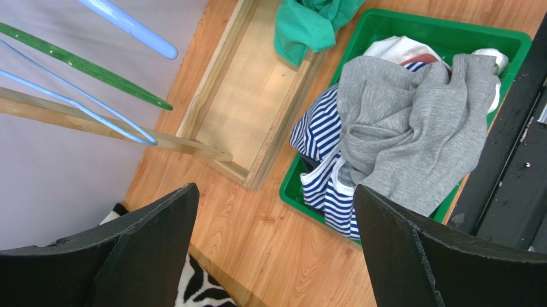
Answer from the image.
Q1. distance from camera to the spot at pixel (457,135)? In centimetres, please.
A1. 31

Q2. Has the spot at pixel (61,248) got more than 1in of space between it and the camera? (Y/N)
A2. Y

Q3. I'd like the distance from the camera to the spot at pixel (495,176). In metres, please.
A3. 0.42

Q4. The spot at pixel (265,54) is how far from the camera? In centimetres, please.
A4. 63

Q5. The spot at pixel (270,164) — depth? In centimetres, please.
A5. 57

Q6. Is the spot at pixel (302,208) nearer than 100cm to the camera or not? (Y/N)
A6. Y

